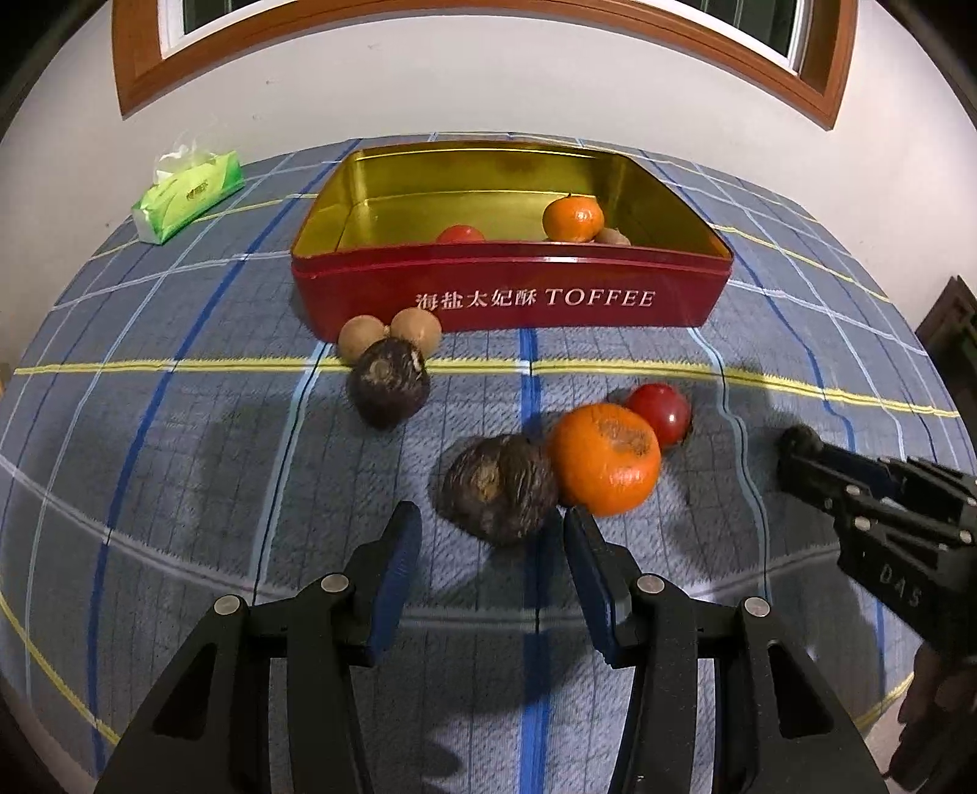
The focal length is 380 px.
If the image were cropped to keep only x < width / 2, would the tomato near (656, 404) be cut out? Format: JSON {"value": "yes"}
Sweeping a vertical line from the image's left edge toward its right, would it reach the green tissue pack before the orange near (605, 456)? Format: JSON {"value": "yes"}
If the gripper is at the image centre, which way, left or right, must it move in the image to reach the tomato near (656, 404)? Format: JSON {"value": "right"}
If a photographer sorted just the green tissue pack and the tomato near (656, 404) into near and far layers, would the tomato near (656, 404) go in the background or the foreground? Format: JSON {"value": "the foreground"}
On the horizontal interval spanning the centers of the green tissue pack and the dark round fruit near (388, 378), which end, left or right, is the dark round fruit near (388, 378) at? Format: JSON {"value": "right"}
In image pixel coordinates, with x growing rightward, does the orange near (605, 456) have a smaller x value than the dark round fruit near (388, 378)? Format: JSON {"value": "no"}
